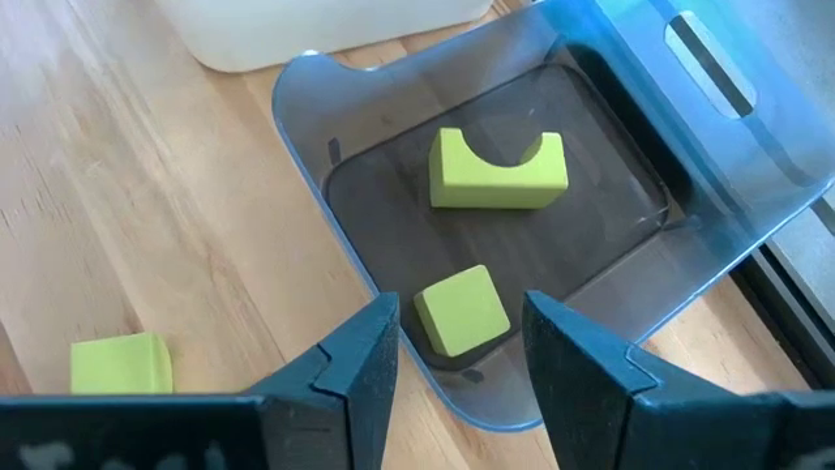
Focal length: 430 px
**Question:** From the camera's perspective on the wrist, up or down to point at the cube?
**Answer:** down

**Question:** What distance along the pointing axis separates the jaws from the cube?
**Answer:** approx. 60 mm

